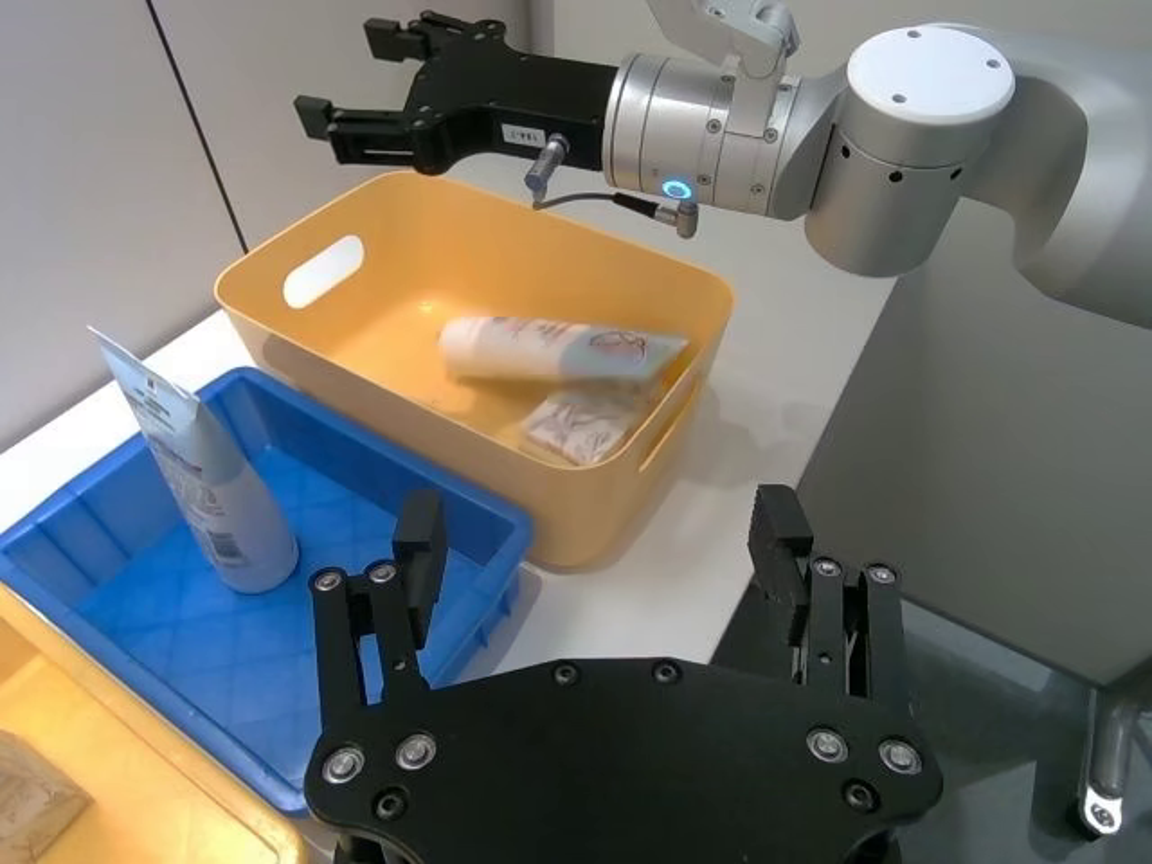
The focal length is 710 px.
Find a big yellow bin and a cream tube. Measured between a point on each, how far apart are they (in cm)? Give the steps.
Big yellow bin: at (450, 251), depth ≈ 61.3 cm
Cream tube: at (477, 346), depth ≈ 55.9 cm
Gap in the image plane ≈ 9.5 cm
Depth gap = 61.3 - 55.9 = 5.4 cm
Straight-line distance = sqrt(gap in the image plane^2 + depth gap^2) = sqrt(9.5^2 + 5.4^2) = 10.9 cm
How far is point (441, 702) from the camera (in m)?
0.115
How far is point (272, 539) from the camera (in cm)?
42.0
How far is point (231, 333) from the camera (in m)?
0.612
